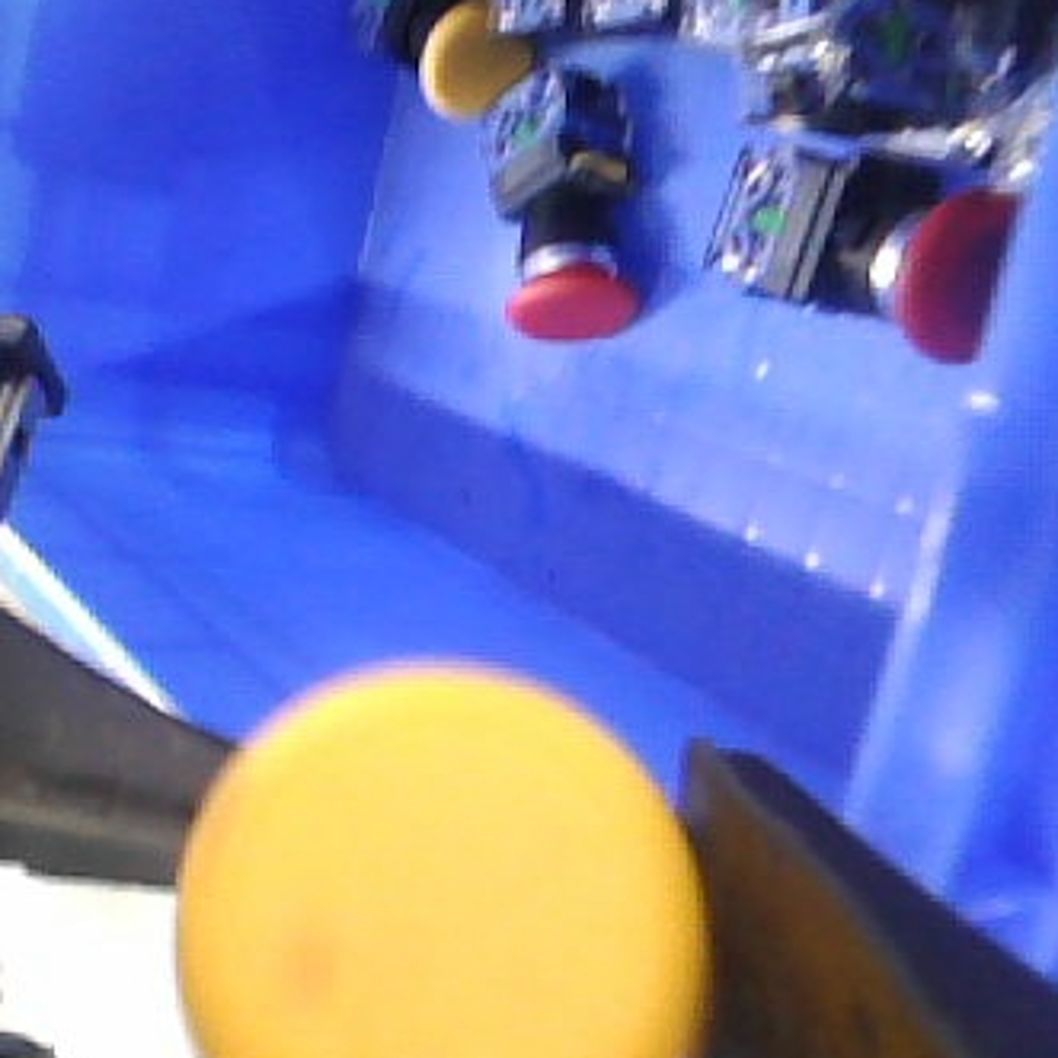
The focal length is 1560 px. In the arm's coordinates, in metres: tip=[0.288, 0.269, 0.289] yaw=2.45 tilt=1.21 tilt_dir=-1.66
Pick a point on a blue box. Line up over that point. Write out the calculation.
Blue box: at (1005, 596)
Spot straight below the gripper: (328, 884)
Error right in the image ~ 0.013 m
Error up in the image ~ 0.036 m
Image right, in the arm's axes = (cos(yaw), sin(yaw)) = (cos(2.45), sin(2.45)) = (-0.770, 0.638)
Image up, in the arm's axes = (-sin(yaw), cos(yaw)) = (-0.638, -0.770)
Move = error right * image right + error up * image up = 0.013 * (-0.770, 0.638) + 0.036 * (-0.638, -0.770) = (-0.033, -0.019) m
Goal = tip + move = (0.288, 0.269) + (-0.033, -0.019) = (0.255, 0.250) m
Distance to move = sqrt((-0.033)**2 + (-0.019)**2) = 0.038 m
Lined up before the move (within 0.02 m)? 0.038 >= 0.02, so no
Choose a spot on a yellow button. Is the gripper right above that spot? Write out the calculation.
Yellow button: at (445, 906)
Spot straight below the gripper: (328, 884)
Error right in the image ~ 0.014 m
Error up in the image ~ -0.004 m
Image right, in the arm's axes = (cos(yaw), sin(yaw)) = (cos(2.45), sin(2.45)) = (-0.770, 0.638)
Image up, in the arm's axes = (-sin(yaw), cos(yaw)) = (-0.638, -0.770)
Move = error right * image right + error up * image up = 0.014 * (-0.770, 0.638) + (-0.004) * (-0.638, -0.770) = (-0.008, 0.012) m
Goal = tip + move = (0.288, 0.269) + (-0.008, 0.012) = (0.280, 0.281) m
Distance to move = sqrt((-0.008)**2 + 0.012**2) = 0.014 m
Lined up (within 0.02 m)? 0.014 < 0.02, so yes
